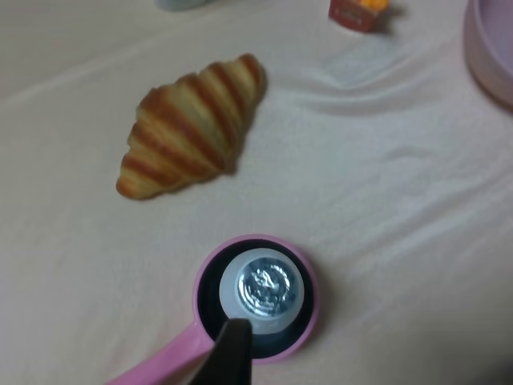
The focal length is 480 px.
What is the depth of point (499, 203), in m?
0.40
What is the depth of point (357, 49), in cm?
41.8
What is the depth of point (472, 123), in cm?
41.2
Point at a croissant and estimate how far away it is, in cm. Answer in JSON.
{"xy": [187, 130], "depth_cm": 34.6}
